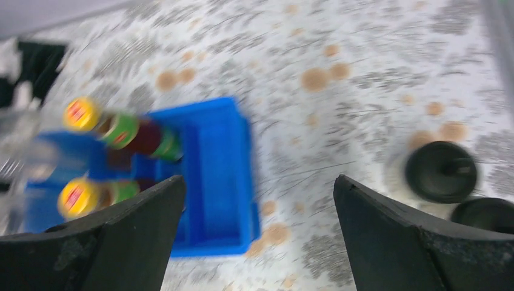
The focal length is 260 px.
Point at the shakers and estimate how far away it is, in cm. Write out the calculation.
Location: (143, 134)
Opposite edges: (118, 148), (129, 114)
Span in the image = √((129 − 118)² + (148 − 114)²) = 36 px
Physical span ≈ 4.4 cm
Depth = focal length × physical span / span in the image = 260 × 4.4 / 36 = 31.8 cm
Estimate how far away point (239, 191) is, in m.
0.32
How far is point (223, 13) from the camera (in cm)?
47.6
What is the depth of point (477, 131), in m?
0.35
